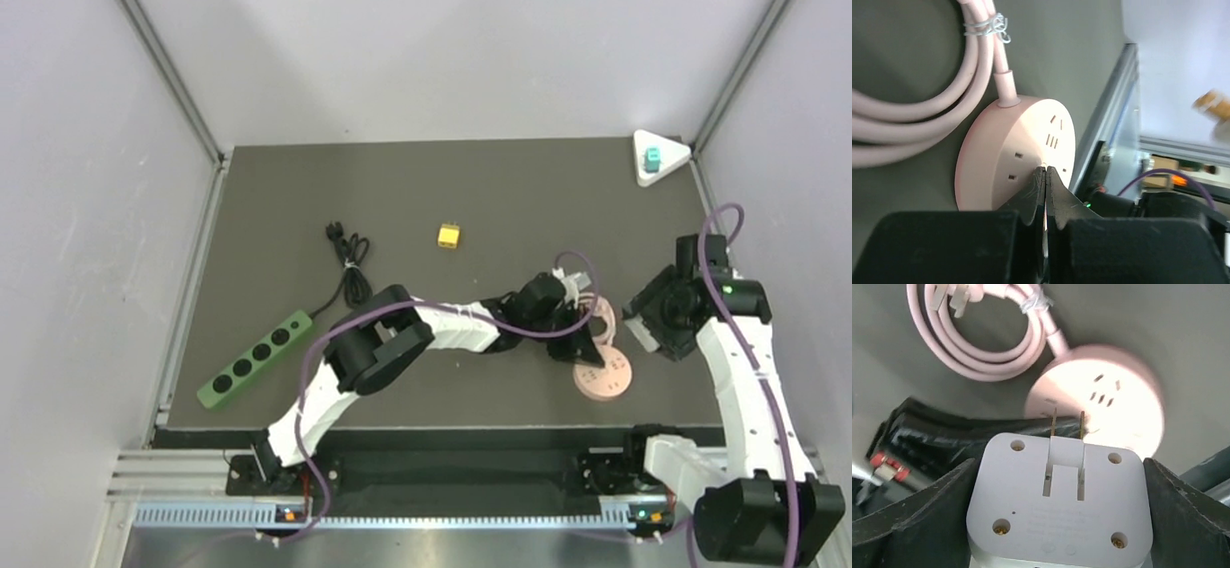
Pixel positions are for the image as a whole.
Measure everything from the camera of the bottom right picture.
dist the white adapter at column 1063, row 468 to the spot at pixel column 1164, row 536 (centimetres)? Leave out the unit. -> 4
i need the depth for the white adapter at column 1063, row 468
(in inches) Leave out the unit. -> 5
